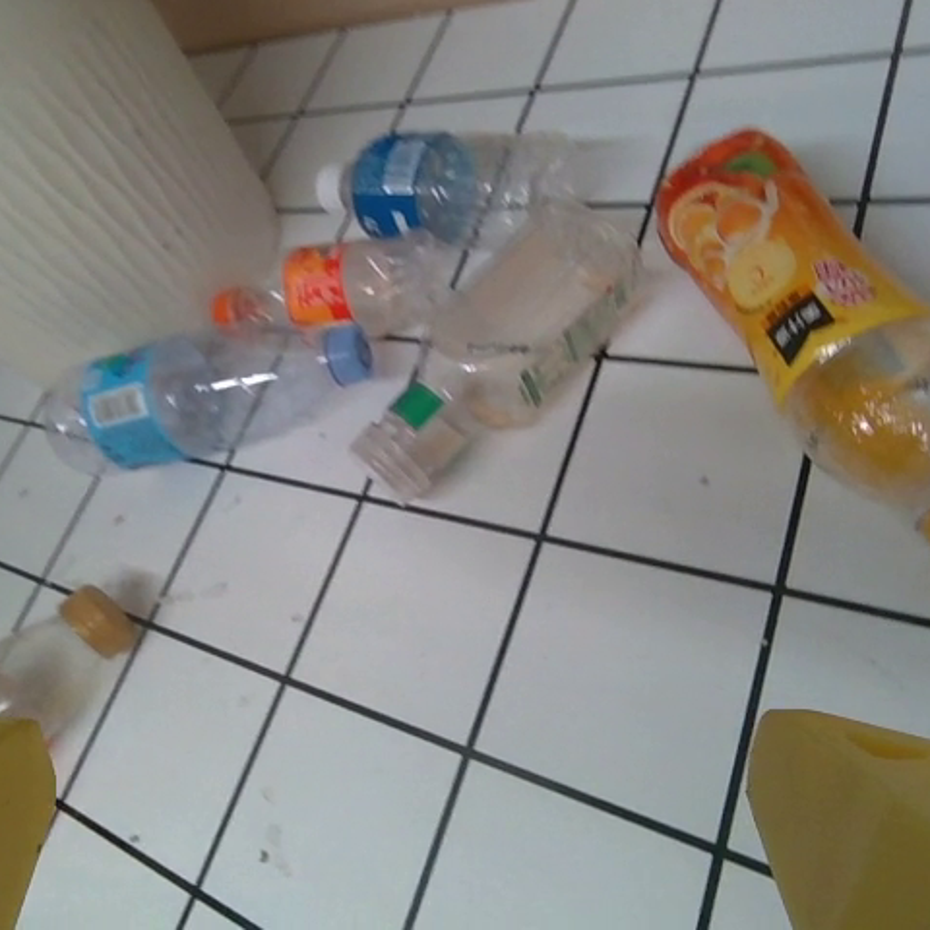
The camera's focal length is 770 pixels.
Which sideways nudge to the small orange-banded bottle at (326, 289) is the risky one with the orange juice bottle at (818, 320) nearby, left or right from the camera's view? -> Right.
If this photo were flipped vertically, top to bottom, would the small orange-banded bottle at (326, 289) be on the left or right side of the long blue-labelled bottle at (179, 398)? -> Right.
Moving straight at a fixed speed, which of the long blue-labelled bottle at (179, 398) or the orange juice bottle at (818, 320) would take the camera fewer seconds to touch? -> The orange juice bottle.
Starting from the centre of the picture, which direction leads away from the long blue-labelled bottle at (179, 398), left or right? -> Right.
Someone says the orange juice bottle at (818, 320) is farther from the camera than the small orange-banded bottle at (326, 289). Are they right? -> No.
